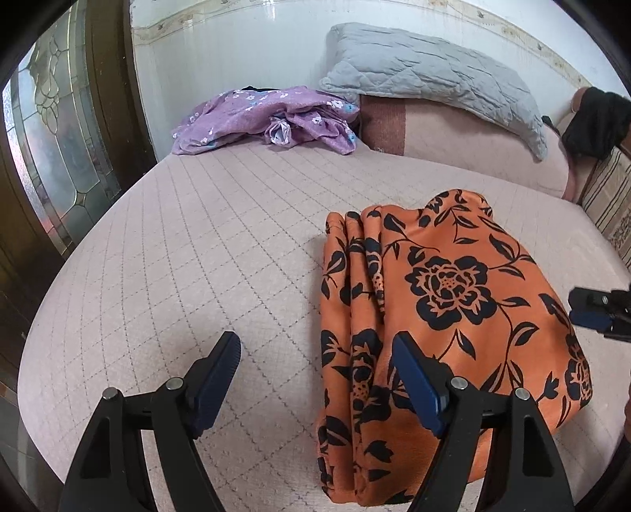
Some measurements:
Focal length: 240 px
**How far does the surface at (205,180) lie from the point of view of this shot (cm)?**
38.1 centimetres

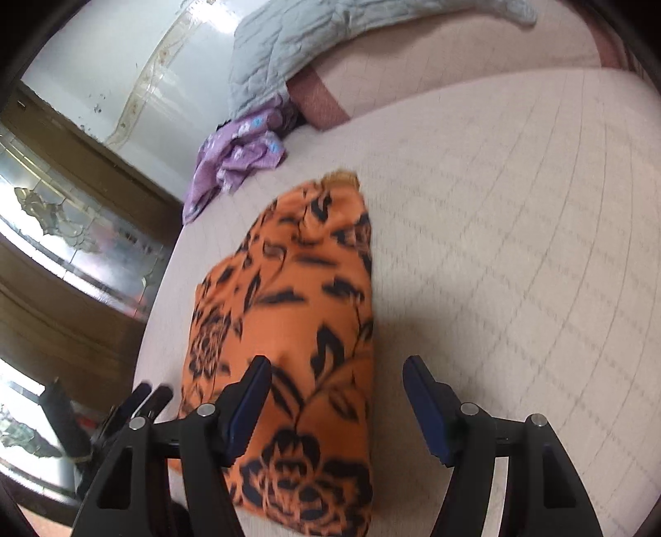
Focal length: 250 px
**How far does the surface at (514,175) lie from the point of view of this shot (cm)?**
16.9 centimetres

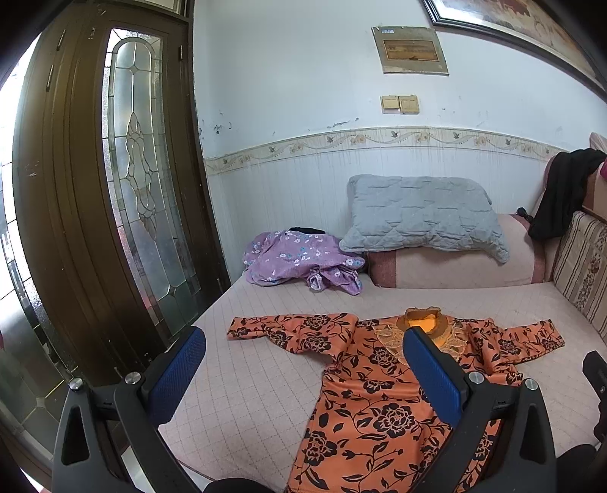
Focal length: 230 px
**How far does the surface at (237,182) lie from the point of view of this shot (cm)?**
131.5 centimetres

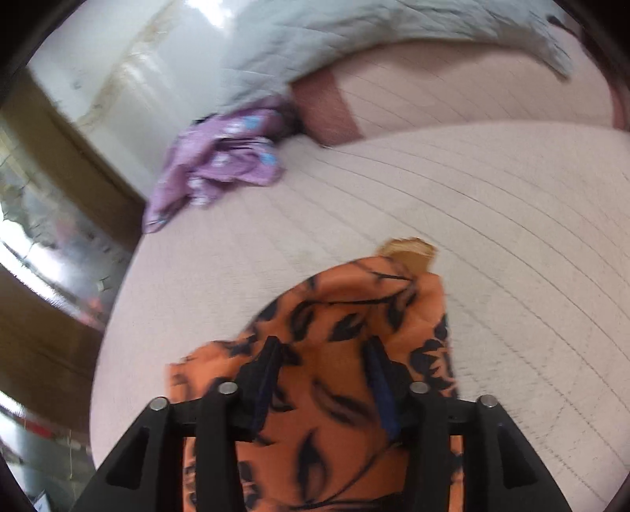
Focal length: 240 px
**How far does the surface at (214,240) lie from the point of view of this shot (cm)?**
35.8 centimetres

